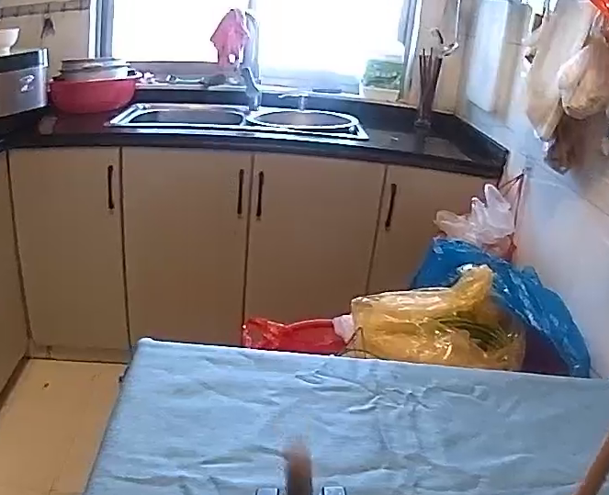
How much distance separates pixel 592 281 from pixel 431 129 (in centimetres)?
98.8

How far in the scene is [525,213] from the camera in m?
1.399

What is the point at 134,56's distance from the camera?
2.057 m

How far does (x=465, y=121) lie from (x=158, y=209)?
1086 millimetres

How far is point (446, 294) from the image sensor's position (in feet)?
3.443

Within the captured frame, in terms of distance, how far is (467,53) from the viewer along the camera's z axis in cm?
186.0

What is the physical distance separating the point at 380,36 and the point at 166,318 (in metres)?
1.291

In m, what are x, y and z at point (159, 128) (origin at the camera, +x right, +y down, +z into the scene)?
(-0.403, -0.347, 1.541)

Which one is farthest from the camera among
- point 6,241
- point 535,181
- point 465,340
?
point 6,241

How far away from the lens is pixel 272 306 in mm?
1724

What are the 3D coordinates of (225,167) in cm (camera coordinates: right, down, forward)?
(-21.6, -22.5, 154.8)

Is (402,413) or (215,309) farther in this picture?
(215,309)

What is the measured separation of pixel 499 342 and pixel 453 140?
0.907 metres

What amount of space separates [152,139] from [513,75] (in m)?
1.028

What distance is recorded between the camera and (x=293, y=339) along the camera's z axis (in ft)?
3.652

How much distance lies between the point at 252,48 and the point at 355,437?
5.197 feet

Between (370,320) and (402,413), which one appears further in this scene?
(370,320)

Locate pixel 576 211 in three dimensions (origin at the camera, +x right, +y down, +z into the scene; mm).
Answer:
(593, -99, 1143)

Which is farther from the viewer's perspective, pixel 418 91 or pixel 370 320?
pixel 418 91

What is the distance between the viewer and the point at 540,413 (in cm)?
64.2

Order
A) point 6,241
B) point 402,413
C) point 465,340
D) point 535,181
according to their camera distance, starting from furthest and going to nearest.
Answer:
point 6,241 → point 535,181 → point 465,340 → point 402,413

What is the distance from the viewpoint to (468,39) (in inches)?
72.28

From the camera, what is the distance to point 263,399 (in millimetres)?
607
